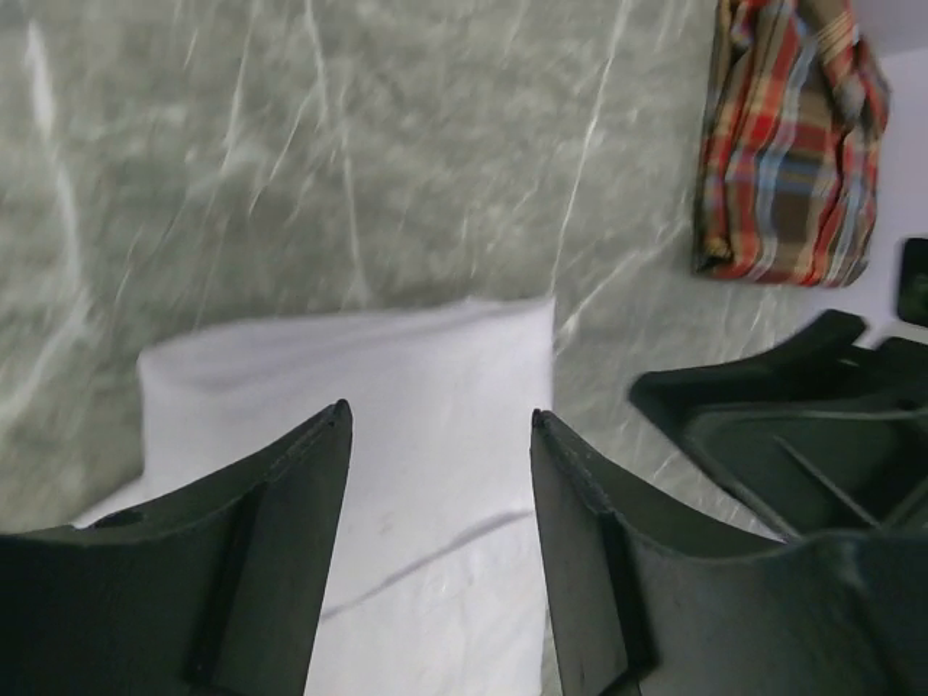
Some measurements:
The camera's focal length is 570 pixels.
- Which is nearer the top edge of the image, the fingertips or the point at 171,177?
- the point at 171,177
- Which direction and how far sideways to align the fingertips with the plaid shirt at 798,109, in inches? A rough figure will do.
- right: 10 in
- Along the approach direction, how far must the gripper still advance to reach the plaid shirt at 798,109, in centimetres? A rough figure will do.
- 33 cm
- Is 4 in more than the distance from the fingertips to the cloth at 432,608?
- no
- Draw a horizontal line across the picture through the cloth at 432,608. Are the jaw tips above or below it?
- above
